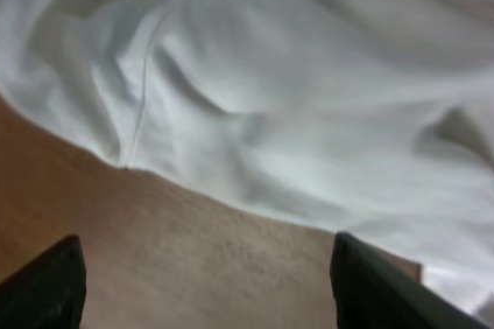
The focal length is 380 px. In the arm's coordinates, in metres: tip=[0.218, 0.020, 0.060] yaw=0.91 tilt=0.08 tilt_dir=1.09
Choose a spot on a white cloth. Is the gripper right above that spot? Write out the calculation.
White cloth: pixel (315, 60)
Spot straight below the gripper: (197, 143)
Error right in the picture ≈ 0.043 m
Error up in the picture ≈ 0.032 m
Picture right, in the arm's axes = (cos(yaw), sin(yaw)) = (cos(0.91), sin(0.91)) = (0.614, 0.790)
Picture up, in the arm's axes = (-sin(yaw), cos(yaw)) = (-0.790, 0.614)
Move = error right × picture right + error up × picture up = 0.043 × (0.614, 0.790) + 0.032 × (-0.790, 0.614) = (0.001, 0.054) m
Goal = tip + move = (0.218, 0.020) + (0.001, 0.054) = (0.219, 0.074) m
Length of the move = √(0.001² + 0.054²) = 0.054 m
Lined up (within 0.02 m)? 0.054 ≥ 0.02, so no
